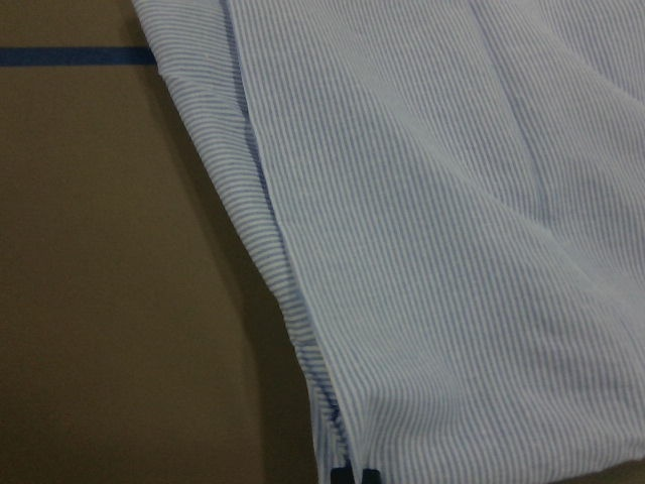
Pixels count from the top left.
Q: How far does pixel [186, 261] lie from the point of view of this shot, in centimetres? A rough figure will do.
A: 19
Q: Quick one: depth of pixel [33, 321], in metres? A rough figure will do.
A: 0.17
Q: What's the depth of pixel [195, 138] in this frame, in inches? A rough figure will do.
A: 8
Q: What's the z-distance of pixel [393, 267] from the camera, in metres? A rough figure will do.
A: 0.19
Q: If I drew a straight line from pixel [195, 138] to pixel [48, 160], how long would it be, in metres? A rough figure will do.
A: 0.06
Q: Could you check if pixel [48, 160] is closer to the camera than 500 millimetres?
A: Yes.
